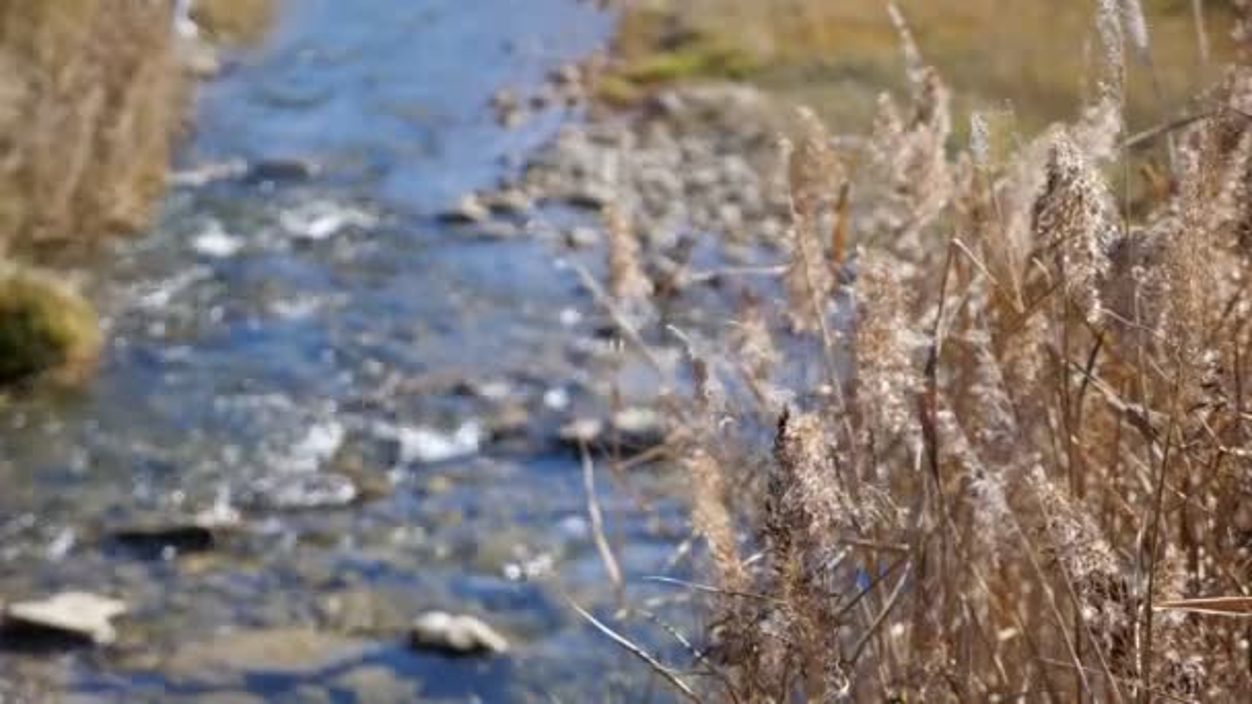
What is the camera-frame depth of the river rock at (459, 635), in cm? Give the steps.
Opposite edges: (409, 629), (509, 643)
Actual span across the line of sight ≈ 27.7 cm
Span in the image = √((509 − 409)² + (643 − 629)²) = 101 px
Focal length ≈ 1780 px
Distance = focal length × actual span / span in the image = 1780 × 27.7 / 101 = 488.2 cm
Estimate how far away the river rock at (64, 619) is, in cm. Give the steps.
Opposite edges: (3, 609), (116, 633)
Actual span across the line of sight ≈ 32.1 cm
Span in the image = √((116 − 3)² + (633 − 609)²) = 116 px
Distance = focal length × actual span / span in the image = 1780 × 32.1 / 116 = 492.6 cm
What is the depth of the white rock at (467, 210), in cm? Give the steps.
Opposite edges: (437, 215), (491, 215)
Actual span across the line of sight ≈ 28.2 cm
Span in the image = 491 − 437 = 54 px
Distance = focal length × actual span / span in the image = 1780 × 28.2 / 54 = 929.6 cm
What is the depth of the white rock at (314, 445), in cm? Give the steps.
Opposite edges: (339, 421), (295, 469)
Actual span across the line of sight ≈ 23.6 cm
Span in the image = √((339 − 295)² + (469 − 421)²) = 65 px
Distance = focal length × actual span / span in the image = 1780 × 23.6 / 65 = 646.3 cm
